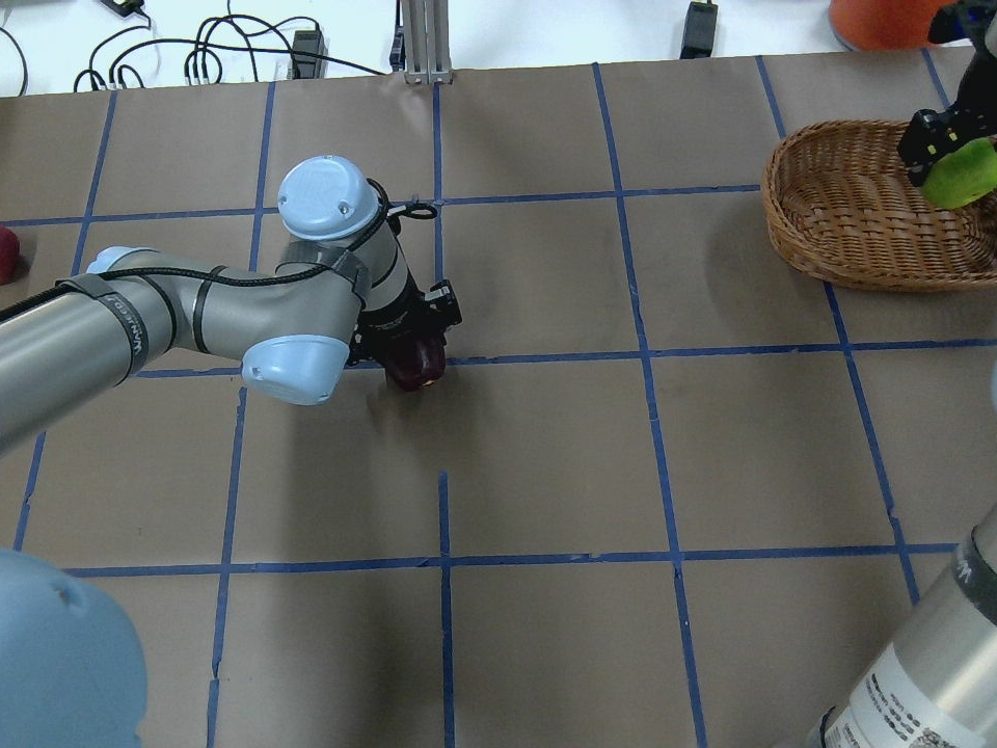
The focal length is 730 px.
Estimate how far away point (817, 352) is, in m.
0.86
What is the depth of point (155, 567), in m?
0.80
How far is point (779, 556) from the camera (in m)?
0.77
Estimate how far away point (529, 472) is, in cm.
82.4
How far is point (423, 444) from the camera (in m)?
0.84
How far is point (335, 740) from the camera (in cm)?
71.9
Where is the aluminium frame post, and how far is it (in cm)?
(426, 23), 97.2 cm
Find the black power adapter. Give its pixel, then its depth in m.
(303, 67), 1.169 m
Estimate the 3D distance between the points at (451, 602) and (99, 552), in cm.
39.5
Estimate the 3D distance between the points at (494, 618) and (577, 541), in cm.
12.2
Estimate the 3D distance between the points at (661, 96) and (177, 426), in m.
0.80
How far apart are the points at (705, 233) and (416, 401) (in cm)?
43.8
